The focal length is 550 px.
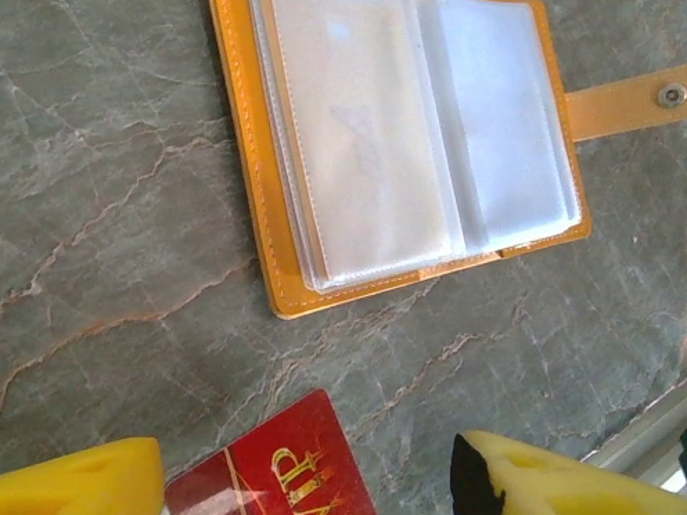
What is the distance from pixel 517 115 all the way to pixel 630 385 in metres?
0.135

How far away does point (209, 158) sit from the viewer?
14.9 centimetres

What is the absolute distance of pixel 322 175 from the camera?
16.0 cm

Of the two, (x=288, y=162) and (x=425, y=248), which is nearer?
(x=288, y=162)

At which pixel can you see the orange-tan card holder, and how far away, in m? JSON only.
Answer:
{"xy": [251, 150], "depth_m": 0.148}

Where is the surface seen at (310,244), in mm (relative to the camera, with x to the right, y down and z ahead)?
(-9, -4, 155)

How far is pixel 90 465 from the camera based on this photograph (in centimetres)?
7.7

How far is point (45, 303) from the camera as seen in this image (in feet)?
0.395

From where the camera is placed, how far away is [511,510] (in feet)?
0.224

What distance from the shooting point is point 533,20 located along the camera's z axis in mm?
236

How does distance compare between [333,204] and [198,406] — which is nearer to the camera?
[198,406]

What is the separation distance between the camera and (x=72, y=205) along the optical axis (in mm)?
127

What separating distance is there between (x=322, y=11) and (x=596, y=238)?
164mm

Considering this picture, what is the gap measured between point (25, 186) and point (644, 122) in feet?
0.769

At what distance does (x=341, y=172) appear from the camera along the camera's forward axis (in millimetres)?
164

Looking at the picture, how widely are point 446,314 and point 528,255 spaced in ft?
0.176

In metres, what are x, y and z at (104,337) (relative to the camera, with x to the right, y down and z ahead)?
(-0.058, 0.019, 0.127)

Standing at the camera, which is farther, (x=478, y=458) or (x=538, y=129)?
(x=538, y=129)
